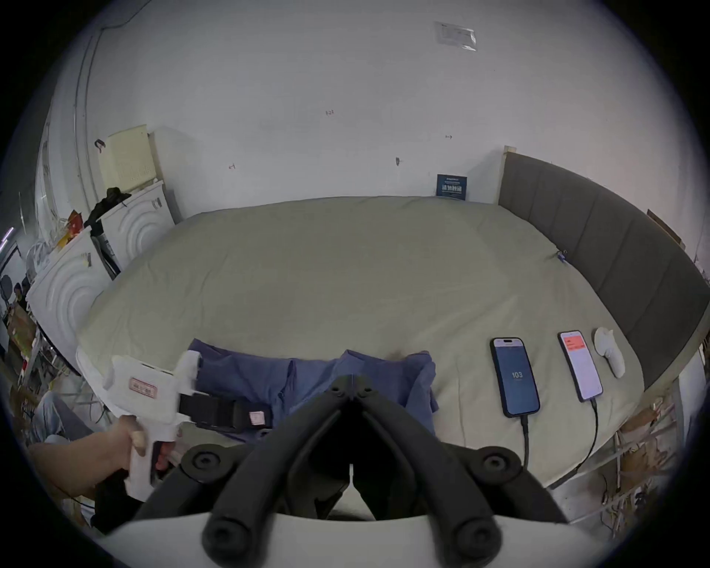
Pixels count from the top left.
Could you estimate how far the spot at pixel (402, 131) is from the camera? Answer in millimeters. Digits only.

876

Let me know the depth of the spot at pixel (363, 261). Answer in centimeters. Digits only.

54.0

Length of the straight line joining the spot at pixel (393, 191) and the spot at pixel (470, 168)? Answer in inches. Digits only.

18.5

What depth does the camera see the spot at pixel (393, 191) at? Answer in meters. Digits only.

1.087

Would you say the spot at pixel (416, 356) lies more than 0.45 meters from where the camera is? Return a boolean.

False

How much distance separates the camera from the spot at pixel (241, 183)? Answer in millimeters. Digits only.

1096

